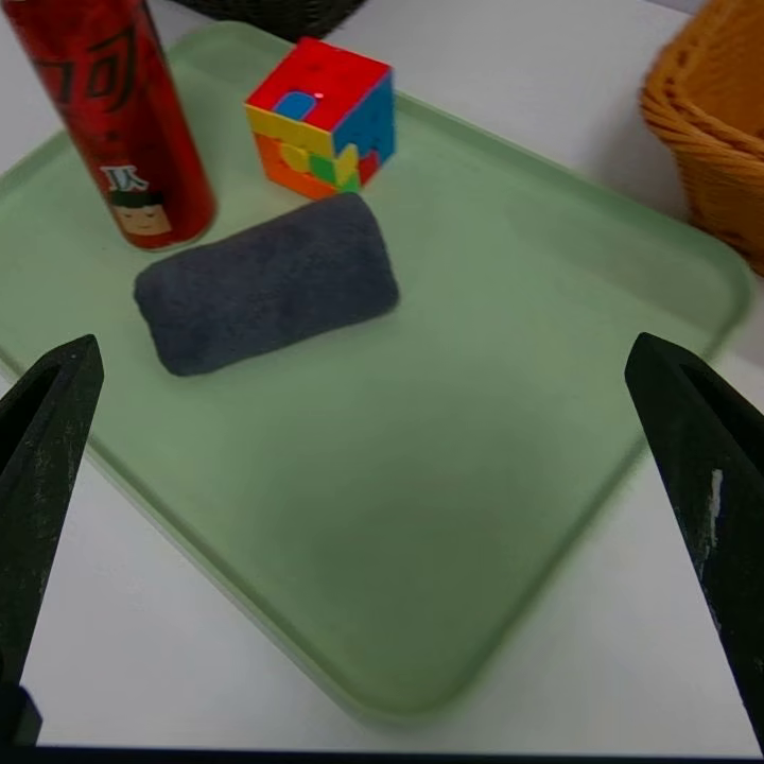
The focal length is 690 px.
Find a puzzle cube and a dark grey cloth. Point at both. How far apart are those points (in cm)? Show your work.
Puzzle cube: pixel (323, 104), depth ≈ 33.9 cm
Dark grey cloth: pixel (284, 282), depth ≈ 31.0 cm
Difference in the image plane ≈ 9.5 cm
Depth difference = 33.9 - 31.0 = 2.9 cm
Distance = √(difference in the image plane² + depth difference²) = √(9.5² + 2.9²) = 9.9 cm
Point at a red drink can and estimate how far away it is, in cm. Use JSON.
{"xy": [91, 44], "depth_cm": 27.4}
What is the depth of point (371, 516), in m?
0.293
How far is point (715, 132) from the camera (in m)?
0.260
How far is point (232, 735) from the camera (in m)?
0.261
